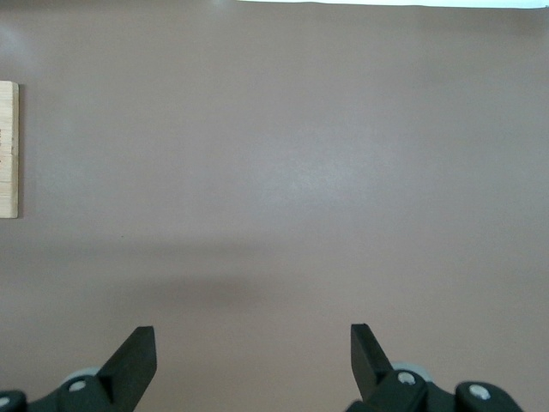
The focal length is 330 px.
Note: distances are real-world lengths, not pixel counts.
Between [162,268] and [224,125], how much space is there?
0.28m

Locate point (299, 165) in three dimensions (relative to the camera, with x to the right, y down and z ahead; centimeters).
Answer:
(4.2, -7.6, 59.9)

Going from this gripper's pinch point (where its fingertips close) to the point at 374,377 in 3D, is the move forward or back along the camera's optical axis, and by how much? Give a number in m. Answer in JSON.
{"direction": "back", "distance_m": 0.050}

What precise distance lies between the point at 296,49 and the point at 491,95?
0.37 m

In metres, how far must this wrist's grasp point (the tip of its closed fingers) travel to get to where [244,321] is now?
0.46

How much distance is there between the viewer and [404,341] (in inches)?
24.03

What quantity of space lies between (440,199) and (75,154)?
666 millimetres

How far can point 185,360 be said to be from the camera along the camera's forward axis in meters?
0.60

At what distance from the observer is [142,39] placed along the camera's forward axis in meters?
0.59

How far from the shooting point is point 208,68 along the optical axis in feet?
1.94

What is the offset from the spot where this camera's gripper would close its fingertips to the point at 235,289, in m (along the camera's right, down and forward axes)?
(-0.063, 0.089, 0.436)

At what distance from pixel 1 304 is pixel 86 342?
16.4 cm

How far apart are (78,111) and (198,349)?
479 mm

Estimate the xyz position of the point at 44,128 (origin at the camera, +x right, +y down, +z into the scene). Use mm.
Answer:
(-413, -140, 584)

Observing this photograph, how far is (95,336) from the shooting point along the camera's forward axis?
59.2 cm

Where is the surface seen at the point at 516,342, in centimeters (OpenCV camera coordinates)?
(45.0, 25.4, 61.6)

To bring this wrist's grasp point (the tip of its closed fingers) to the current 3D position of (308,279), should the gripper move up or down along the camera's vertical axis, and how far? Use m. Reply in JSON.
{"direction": "down", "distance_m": 0.071}

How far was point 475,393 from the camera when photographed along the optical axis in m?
0.09

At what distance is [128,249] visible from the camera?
0.59 meters

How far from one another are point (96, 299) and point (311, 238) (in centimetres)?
40.3

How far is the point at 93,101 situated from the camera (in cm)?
58.6

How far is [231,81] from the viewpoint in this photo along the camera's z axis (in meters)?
0.59
